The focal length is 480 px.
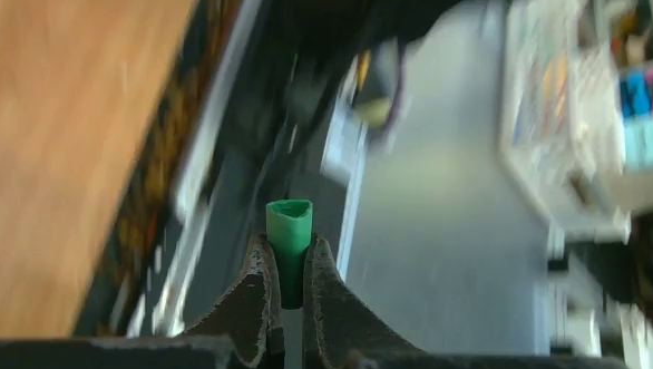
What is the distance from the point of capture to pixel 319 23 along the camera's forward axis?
0.946 ft

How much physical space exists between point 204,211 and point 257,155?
0.181ft

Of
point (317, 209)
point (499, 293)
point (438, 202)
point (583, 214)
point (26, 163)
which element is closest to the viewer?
point (26, 163)

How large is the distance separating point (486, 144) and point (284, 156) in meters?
0.349

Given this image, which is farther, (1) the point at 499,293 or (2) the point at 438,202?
(1) the point at 499,293

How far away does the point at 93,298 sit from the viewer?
19.9 centimetres

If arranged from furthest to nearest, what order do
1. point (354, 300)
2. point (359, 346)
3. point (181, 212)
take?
point (181, 212)
point (354, 300)
point (359, 346)

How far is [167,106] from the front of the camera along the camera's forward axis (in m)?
0.252

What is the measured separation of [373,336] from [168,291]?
173 mm

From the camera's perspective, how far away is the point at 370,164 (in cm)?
38.3

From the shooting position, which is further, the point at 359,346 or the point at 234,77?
the point at 234,77

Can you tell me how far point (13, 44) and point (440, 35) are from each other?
455mm

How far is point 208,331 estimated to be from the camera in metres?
0.078

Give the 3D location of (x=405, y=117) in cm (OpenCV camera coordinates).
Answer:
(7.1, -6.1, 44.5)

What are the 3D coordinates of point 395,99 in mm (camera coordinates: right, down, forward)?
(56, -70, 406)

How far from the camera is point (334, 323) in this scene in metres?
0.084

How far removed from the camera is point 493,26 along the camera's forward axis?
2.332 feet

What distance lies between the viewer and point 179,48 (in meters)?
0.267

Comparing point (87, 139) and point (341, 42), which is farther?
point (341, 42)

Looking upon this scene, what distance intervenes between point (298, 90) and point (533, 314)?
424mm

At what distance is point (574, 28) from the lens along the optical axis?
0.663 meters

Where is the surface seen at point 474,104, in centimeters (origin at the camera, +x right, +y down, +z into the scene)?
(17.4, -9.5, 58.2)

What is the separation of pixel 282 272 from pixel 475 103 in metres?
0.521
